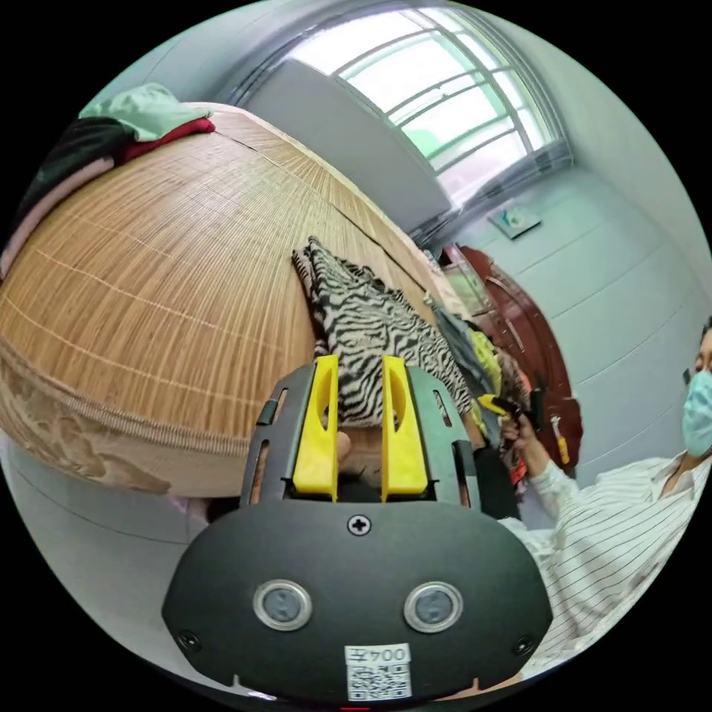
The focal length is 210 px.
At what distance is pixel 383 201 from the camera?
2147 mm

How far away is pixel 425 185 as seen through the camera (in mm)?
1982

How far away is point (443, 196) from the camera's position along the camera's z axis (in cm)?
209.5

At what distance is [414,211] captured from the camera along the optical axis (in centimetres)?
229.3
